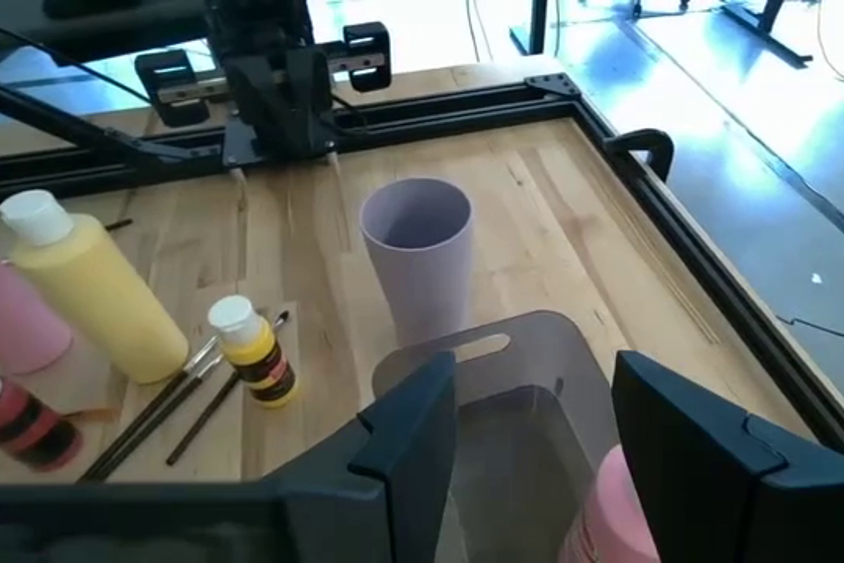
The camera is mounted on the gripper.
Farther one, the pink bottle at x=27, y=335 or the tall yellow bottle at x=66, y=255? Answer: the pink bottle
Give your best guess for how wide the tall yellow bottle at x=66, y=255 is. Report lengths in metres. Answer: around 0.054 metres
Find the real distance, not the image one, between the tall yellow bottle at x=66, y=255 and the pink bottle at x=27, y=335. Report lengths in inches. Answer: around 5.5 inches
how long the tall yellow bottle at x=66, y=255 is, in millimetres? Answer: around 163 millimetres
